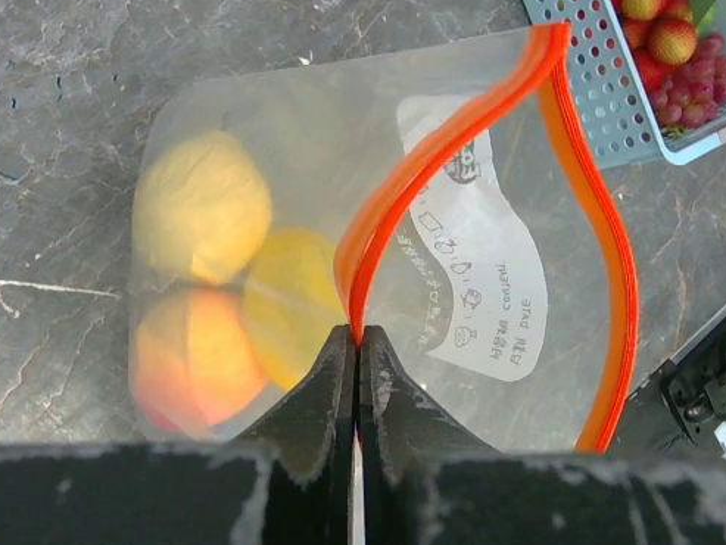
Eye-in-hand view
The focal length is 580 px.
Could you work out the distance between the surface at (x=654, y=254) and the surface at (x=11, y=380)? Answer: 51.0 cm.
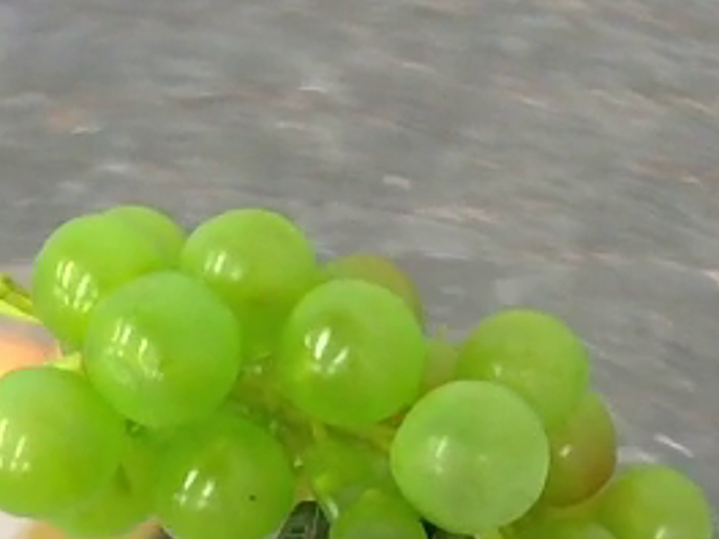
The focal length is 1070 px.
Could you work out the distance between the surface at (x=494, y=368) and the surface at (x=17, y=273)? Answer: 46.9 cm.
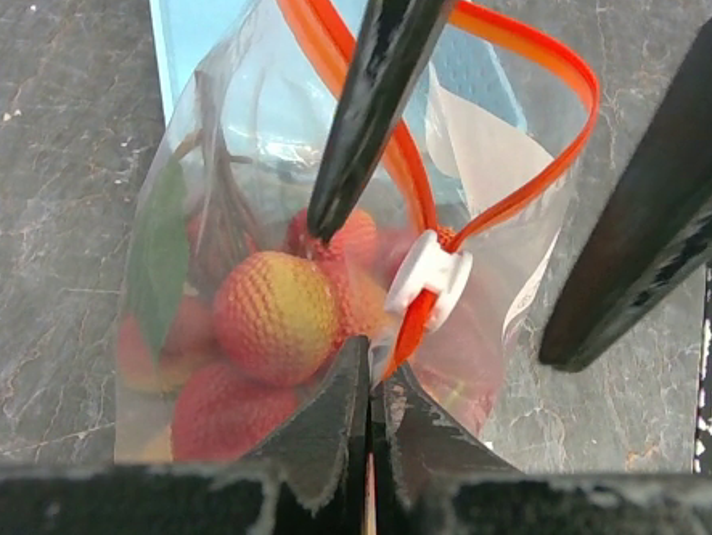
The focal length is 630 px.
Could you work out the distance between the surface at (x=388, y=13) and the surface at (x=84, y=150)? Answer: 38.9 cm.
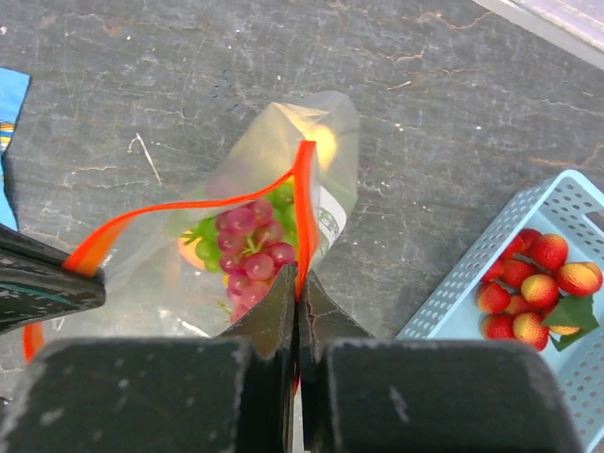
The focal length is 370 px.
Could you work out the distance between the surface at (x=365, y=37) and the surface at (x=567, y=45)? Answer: 28.5 cm.
